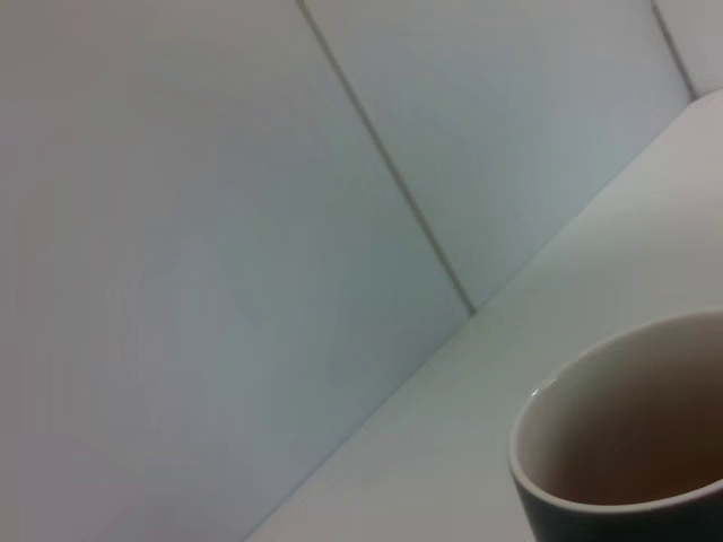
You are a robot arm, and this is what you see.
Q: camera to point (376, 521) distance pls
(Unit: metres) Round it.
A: Approximately 0.39 m
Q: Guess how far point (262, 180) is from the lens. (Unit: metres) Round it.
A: Approximately 0.48 m
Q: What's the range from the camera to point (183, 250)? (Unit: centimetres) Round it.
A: Approximately 46 cm
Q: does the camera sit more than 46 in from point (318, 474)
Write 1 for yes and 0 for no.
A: 0
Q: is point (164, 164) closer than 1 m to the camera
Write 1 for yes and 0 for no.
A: 1
